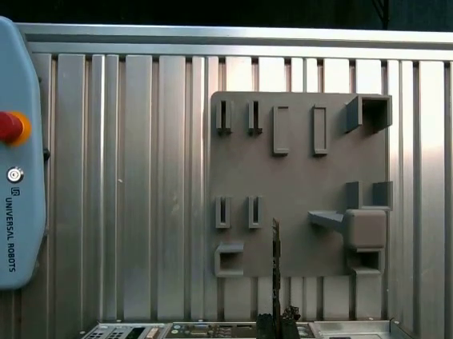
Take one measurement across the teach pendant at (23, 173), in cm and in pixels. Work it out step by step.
Physical size: about 26.6 cm
Endpoints: (23, 39), (23, 285)
Apparent size = 285 - 39 = 246 px
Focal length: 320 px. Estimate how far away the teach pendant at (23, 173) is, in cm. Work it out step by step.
Distance = focal length * physical size / apparent size = 320 * 26.6 / 246 = 34.6 cm
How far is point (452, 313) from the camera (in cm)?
38.4
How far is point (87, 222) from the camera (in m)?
0.370
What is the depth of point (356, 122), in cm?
34.5
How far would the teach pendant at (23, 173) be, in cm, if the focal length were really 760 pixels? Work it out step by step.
Distance = focal length * physical size / apparent size = 760 * 26.6 / 246 = 82.2 cm
